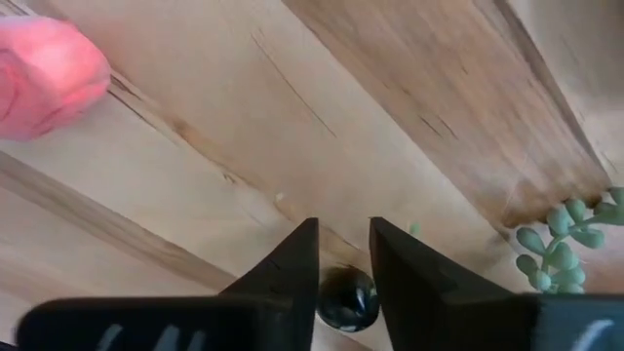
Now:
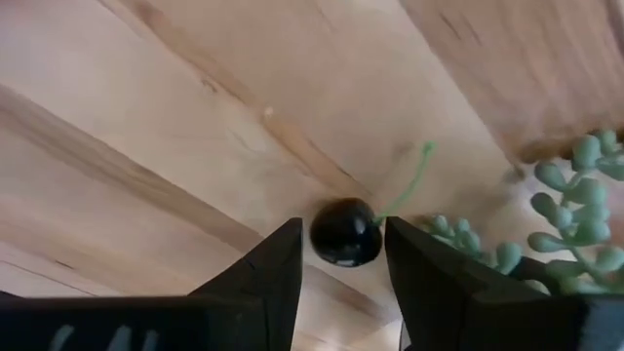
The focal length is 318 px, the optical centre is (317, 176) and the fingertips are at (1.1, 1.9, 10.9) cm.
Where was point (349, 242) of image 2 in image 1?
[353, 305]
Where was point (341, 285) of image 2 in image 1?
[347, 338]
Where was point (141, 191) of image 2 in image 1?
[168, 263]
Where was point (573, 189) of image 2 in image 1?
[551, 254]
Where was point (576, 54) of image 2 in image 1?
[540, 140]
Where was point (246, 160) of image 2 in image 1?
[259, 234]
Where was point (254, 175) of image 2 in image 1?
[267, 247]
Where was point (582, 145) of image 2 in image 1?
[556, 213]
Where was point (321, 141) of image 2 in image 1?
[325, 218]
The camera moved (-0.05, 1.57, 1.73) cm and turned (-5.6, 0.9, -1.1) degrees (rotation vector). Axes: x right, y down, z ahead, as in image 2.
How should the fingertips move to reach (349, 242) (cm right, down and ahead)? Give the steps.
In image 1: (353, 305)
Lens distortion: small
Without the rotation = (353, 305) rotated by (5.6, -0.9, 1.1) degrees = (345, 270)
Disparity in y = 270 - 242 = 28 px
Pixels from centre = 270 - 176 = 94 px
Depth = (focal length * move down - pixels from centre * move ahead) / disparity = (318 * 1.57 - 94 * 1.73) / 28 = (499.26 - 162.62) / 28 = 336.64 / 28 = 12.0 cm
Right of the camera = (x - centre x) * depth / focal length = (349 - 317) * 12.0 / 318 = 1.2 cm
Down from the camera = (y - centre y) * depth / focal length = (242 - 176) * 12.0 / 318 = 2.5 cm
Offset = (right, down, depth) - fingertips = (1.2, 2.5, 12.0) - (1.1, 1.9, 10.9) = (0.1, 0.6, 1.1) cm
Would closing now pinch that exact spot? maybe
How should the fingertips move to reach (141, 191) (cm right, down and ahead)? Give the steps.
In image 1: (168, 263)
Lens distortion: small
Without the rotation = (168, 263) rotated by (5.6, -0.9, 1.1) degrees = (164, 228)
Disparity in y = 228 - 191 = 37 px
Pixels from centre = 228 - 176 = 52 px
Depth = (focal length * move down - pixels from centre * move ahead) / disparity = (318 * 1.57 - 52 * 1.73) / 37 = (499.26 - 89.96) / 37 = 409.3 / 37 = 11.1 cm
Right of the camera = (x - centre x) * depth / focal length = (141 - 317) * 11.1 / 318 = -6.1 cm
Down from the camera = (y - centre y) * depth / focal length = (191 - 176) * 11.1 / 318 = 0.5 cm
Offset = (right, down, depth) - fingertips = (-6.1, 0.5, 11.1) - (1.1, 1.9, 10.9) = (-7.2, -1.4, 0.2) cm
Would closing now pinch that exact spot? no
